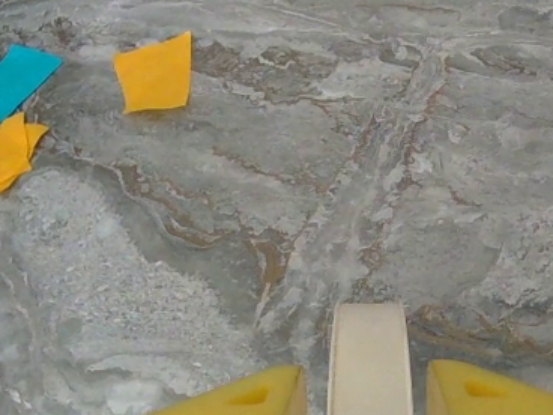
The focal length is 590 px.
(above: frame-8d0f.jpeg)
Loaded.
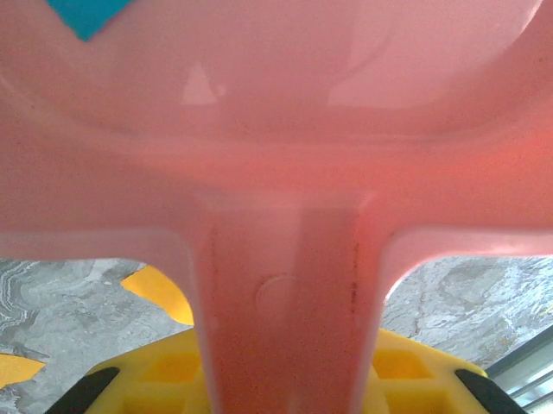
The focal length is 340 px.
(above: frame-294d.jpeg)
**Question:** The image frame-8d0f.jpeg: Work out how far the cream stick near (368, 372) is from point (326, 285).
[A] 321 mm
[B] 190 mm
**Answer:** B

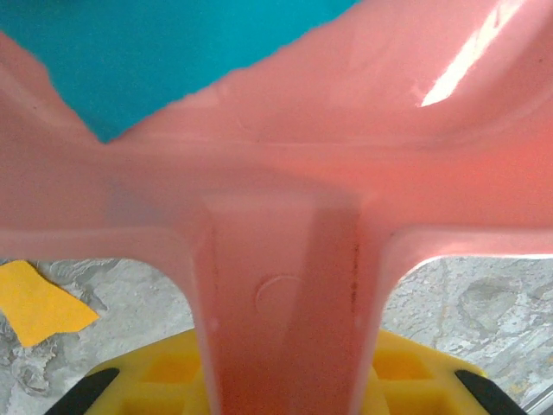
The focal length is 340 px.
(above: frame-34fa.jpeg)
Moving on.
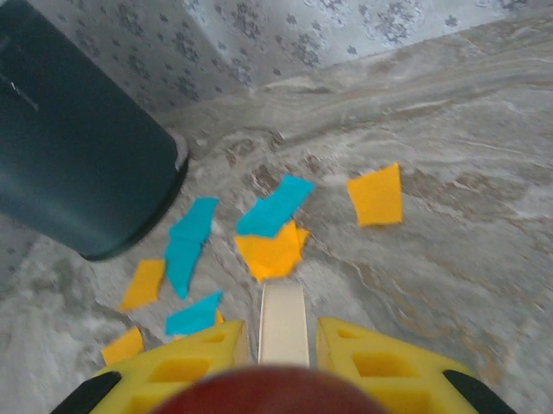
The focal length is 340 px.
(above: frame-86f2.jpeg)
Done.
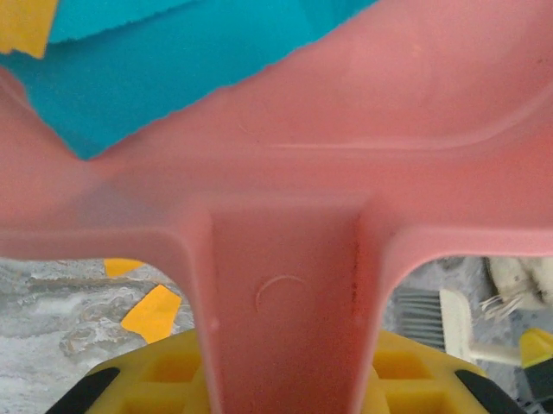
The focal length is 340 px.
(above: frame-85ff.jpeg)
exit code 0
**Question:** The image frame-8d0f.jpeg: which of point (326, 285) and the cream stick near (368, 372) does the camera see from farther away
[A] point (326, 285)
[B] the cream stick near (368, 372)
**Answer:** A

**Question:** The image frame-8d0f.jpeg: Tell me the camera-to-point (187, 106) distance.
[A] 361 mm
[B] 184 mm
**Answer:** A

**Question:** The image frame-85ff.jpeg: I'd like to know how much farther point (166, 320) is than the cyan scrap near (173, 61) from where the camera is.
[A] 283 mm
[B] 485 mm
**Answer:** A

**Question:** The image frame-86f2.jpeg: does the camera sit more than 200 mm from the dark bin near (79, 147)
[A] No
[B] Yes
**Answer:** B

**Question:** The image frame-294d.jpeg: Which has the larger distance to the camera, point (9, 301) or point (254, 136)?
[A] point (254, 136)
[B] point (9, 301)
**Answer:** B

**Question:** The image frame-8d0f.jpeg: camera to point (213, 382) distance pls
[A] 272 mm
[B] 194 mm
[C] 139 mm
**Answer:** A

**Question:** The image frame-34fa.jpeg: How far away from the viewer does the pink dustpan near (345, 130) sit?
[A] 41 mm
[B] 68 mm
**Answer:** B

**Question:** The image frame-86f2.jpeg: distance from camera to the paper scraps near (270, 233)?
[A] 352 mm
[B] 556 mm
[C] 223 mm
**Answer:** A

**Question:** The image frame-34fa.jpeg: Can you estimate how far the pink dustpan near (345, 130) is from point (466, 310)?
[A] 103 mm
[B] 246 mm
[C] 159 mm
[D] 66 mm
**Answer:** C

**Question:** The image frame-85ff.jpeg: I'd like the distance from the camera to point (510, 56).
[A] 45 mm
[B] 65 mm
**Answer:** B

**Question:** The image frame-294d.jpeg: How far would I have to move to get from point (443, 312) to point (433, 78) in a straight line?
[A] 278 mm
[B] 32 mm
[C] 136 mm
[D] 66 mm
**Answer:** C

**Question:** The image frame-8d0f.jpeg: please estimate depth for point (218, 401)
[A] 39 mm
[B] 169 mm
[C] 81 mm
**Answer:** C

